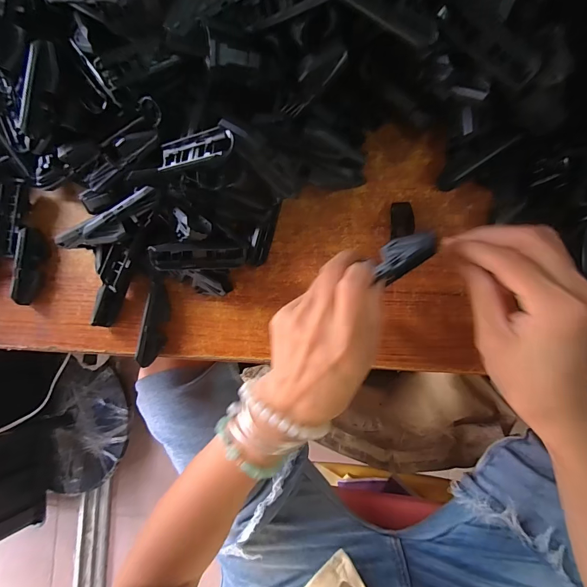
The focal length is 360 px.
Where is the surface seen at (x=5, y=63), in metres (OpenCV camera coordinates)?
(-0.231, -0.184, 0.286)

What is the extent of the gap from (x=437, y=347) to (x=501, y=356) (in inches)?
3.06

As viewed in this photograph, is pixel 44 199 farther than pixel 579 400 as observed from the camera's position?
Yes

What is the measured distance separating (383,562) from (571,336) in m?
0.33

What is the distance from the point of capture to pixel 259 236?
0.994 feet

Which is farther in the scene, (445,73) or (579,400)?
(445,73)

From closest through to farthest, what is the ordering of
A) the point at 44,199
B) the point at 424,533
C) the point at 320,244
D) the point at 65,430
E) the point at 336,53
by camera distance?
1. the point at 336,53
2. the point at 320,244
3. the point at 44,199
4. the point at 424,533
5. the point at 65,430

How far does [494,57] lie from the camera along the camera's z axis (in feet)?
0.74

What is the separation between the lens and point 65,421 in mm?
932

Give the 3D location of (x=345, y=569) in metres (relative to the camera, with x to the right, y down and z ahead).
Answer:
(0.054, 0.287, 0.370)

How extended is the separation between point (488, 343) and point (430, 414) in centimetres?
43.9

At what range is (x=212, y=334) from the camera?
319 millimetres

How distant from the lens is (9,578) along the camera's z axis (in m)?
0.94

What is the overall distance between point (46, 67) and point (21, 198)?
126 millimetres

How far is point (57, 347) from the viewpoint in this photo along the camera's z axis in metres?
0.34

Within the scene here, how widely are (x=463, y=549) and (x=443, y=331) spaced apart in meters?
0.27

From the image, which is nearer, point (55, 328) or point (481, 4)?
point (481, 4)

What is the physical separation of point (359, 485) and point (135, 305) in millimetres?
437

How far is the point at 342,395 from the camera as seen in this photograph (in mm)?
228

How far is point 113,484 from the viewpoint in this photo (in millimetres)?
931

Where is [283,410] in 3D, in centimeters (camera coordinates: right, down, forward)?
(-0.7, 8.0, 24.4)

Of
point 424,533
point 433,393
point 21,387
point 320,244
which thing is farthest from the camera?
point 21,387

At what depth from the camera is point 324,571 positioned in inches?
14.66
